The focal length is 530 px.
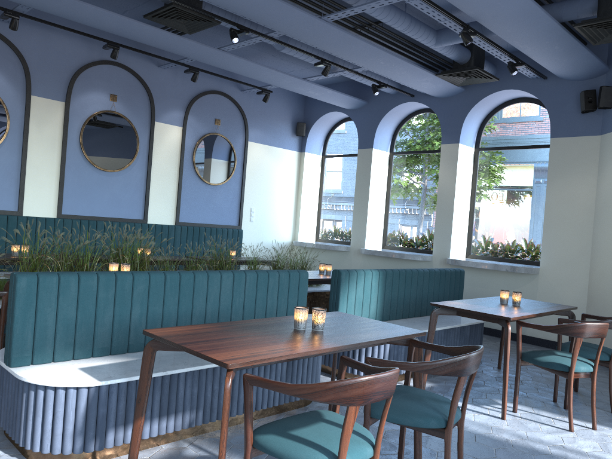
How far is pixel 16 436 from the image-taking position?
275 cm

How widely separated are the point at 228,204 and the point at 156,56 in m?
2.69

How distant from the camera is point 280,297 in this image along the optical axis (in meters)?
4.13

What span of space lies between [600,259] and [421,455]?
428 cm

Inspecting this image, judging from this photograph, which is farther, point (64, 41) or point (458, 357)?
point (64, 41)

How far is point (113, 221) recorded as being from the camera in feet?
24.7

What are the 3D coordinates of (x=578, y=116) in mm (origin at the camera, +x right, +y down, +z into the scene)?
(3398, -1414, 6615)

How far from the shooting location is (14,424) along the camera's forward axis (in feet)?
9.12

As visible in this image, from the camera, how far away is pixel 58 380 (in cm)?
266

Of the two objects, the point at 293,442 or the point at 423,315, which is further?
the point at 423,315

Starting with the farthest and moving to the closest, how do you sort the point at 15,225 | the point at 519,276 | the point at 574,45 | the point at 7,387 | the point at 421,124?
the point at 421,124 > the point at 519,276 > the point at 15,225 > the point at 574,45 > the point at 7,387

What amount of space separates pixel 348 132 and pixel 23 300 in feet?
25.6

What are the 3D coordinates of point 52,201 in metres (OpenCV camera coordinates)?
(-3.32, -0.37, 6.96)

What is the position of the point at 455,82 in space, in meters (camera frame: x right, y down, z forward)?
(2.05, -2.02, 7.28)

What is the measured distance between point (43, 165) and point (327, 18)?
13.4 feet

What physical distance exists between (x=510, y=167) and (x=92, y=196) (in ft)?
19.5

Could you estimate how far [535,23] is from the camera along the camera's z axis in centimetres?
504

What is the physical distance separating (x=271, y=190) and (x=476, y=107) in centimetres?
381

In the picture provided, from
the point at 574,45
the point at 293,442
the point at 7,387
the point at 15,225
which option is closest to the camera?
the point at 293,442

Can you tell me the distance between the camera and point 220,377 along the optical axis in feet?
10.7

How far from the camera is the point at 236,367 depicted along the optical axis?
6.95 feet

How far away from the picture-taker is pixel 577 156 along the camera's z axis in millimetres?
6604
